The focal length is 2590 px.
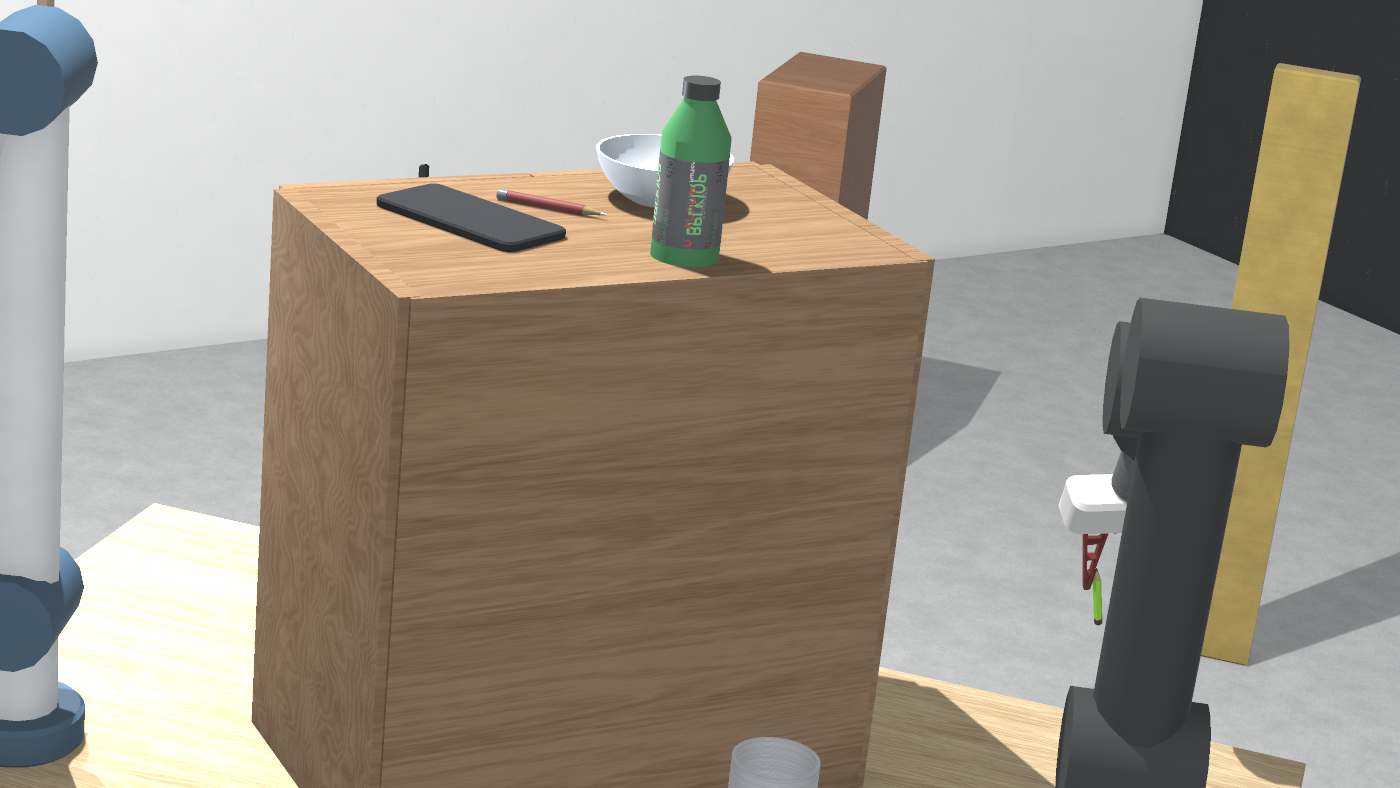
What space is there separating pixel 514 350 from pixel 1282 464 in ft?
7.925

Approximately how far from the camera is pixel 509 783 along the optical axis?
7.066 ft

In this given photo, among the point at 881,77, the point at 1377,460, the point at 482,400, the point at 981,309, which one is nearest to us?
the point at 482,400

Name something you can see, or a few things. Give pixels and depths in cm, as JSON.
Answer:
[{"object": "pen", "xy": [546, 203], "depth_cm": 219.4}, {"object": "bottle", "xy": [692, 178], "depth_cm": 206.1}]

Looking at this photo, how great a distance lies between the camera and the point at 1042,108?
6.279m

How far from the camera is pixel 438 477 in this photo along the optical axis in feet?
6.608

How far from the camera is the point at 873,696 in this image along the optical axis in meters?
2.316

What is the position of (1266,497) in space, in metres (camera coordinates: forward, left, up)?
(4.186, -0.917, -0.168)

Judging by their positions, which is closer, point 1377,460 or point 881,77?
point 881,77

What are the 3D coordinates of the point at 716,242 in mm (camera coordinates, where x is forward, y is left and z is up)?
(2094, -13, 123)

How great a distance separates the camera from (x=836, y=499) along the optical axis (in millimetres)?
2210

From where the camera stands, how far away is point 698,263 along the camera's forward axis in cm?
208.8

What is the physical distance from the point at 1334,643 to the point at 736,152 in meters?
1.968

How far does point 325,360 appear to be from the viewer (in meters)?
2.098

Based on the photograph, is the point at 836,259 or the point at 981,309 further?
the point at 981,309

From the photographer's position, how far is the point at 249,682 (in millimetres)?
2421

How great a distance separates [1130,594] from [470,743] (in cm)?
55.2

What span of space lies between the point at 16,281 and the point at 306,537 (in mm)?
318
